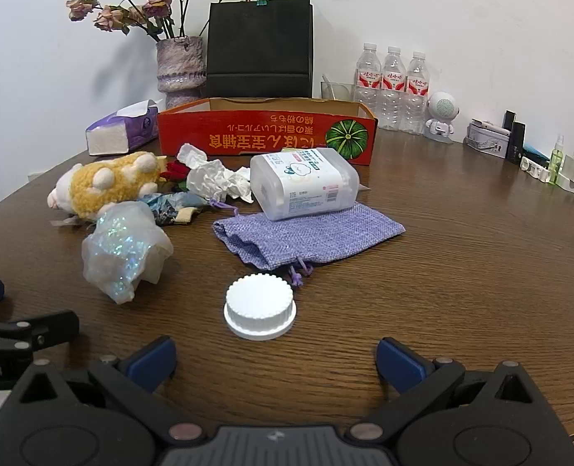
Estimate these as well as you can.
Question: Depth check: is the surface at (400,246) in front of the surface at (87,348) from the camera's point of view? Answer in JSON.
Answer: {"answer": false}

Question: Judging from the image, how far is the surface at (87,348) from the surface at (423,197) (centimetres)? Answer in JSON.
Answer: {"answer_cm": 36.7}

Question: Report the point-to-point distance between the surface at (400,246) and the surface at (453,164). Use centimetres. Answer in JSON.
Answer: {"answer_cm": 37.0}

